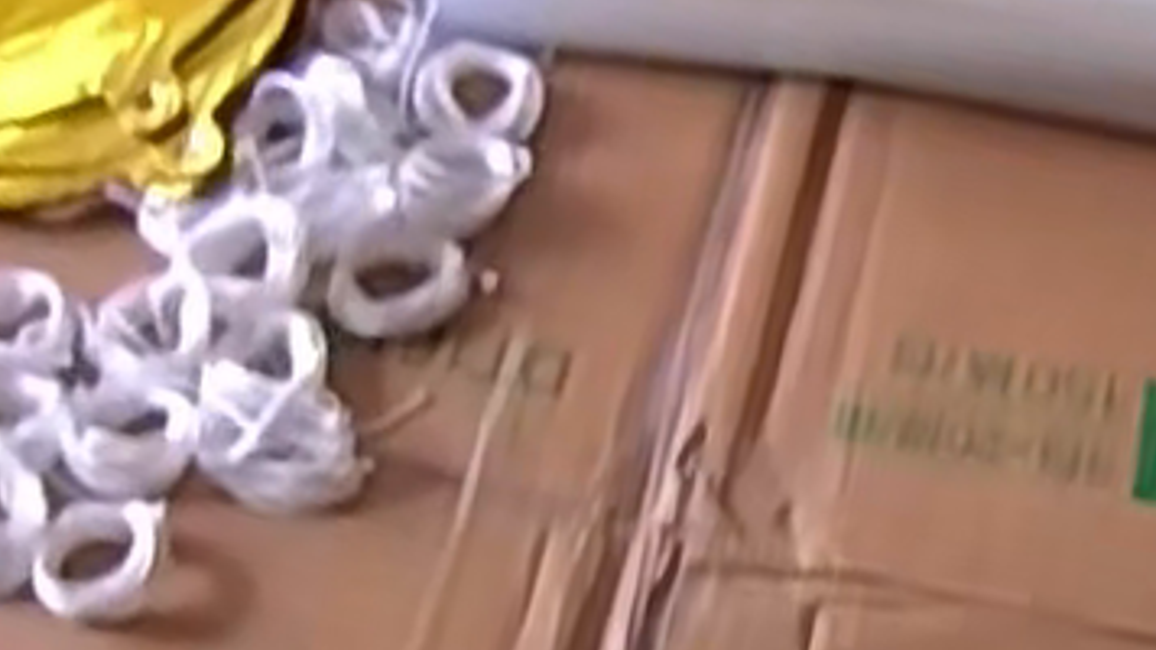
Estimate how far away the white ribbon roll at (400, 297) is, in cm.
48.6
